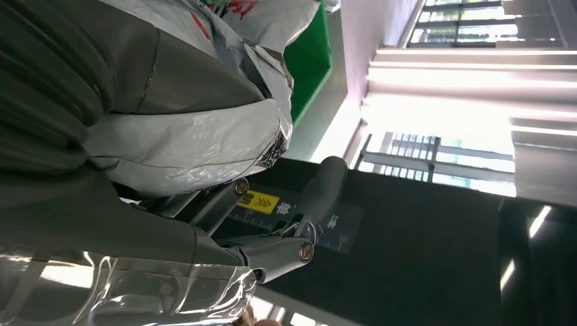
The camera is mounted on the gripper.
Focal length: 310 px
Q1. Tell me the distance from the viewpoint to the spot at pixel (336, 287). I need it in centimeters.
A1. ~25.0 centimeters

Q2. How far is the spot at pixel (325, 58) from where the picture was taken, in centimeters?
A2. ~68.5 centimeters

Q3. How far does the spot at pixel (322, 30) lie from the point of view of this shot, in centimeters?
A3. ~65.2 centimeters

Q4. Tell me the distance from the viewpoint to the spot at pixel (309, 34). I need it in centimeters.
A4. ~66.9 centimeters

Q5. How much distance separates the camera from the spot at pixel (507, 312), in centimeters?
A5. ~20.6 centimeters

